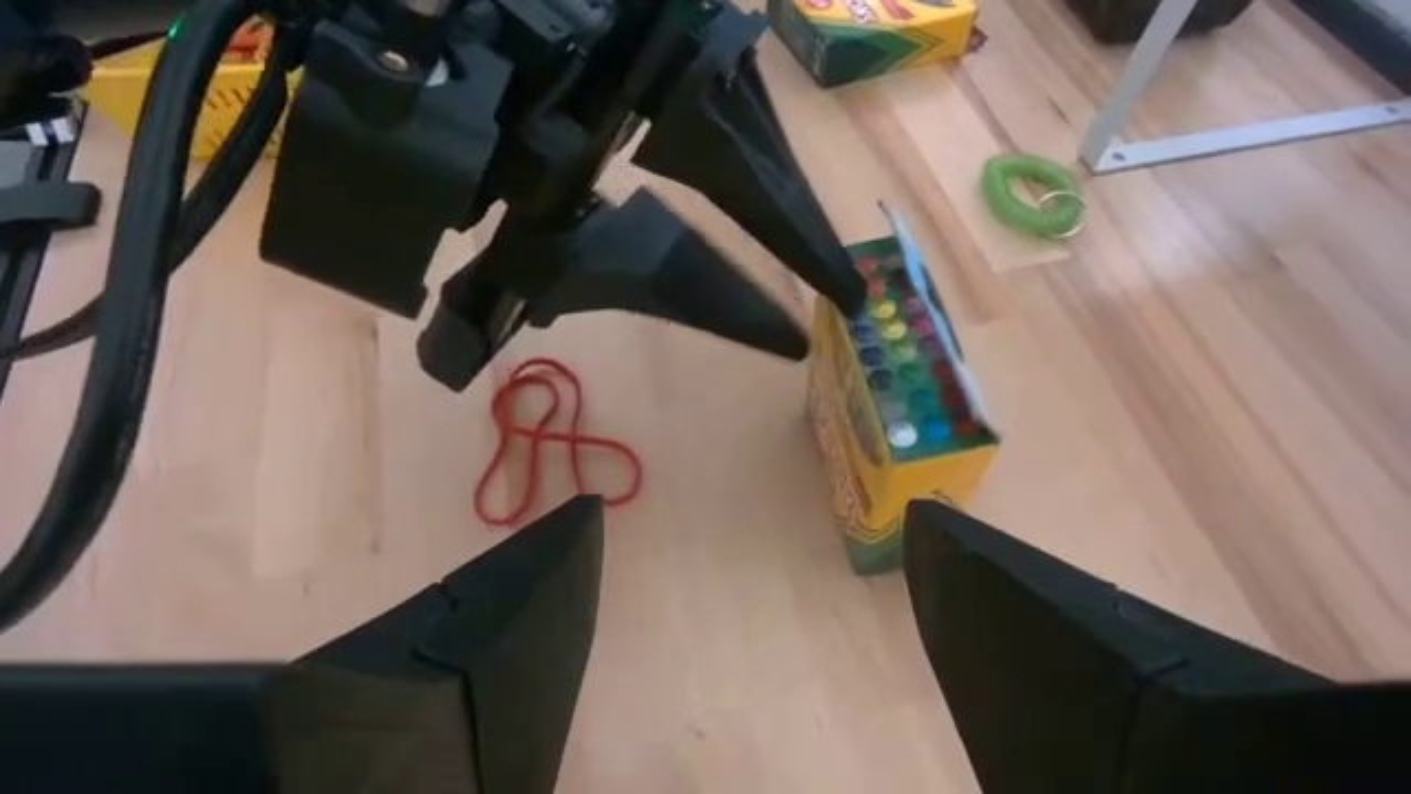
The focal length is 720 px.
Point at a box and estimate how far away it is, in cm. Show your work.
Pixel: (854, 40)
Edges: (785, 43), (966, 43)
Size in the image = 966 - 785 = 181 px
True size ≈ 10.4 cm
Distance = focal length * true size / size in the image = 720 * 10.4 / 181 = 41.4 cm
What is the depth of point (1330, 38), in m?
0.434
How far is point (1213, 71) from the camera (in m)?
0.415
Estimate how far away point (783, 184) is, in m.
0.185
